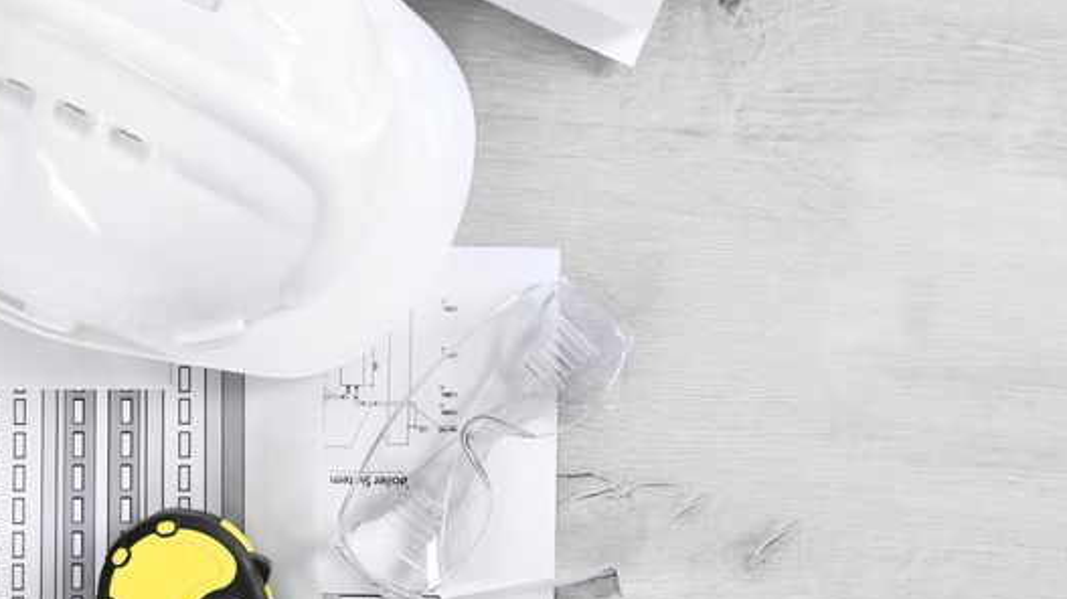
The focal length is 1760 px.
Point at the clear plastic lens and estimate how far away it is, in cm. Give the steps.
Location: (497, 411)
Edges: (363, 573), (594, 294)
Apparent size = sqrt((594 - 363)^2 + (573 - 294)^2) = 362 px
Actual size ≈ 16.0 cm
Depth = focal length * actual size / apparent size = 1760 * 16.0 / 362 = 77.8 cm
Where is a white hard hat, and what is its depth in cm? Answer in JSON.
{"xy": [140, 100], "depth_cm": 62.2}
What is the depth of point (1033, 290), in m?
0.788
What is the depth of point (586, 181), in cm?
78.3
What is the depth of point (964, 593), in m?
0.790
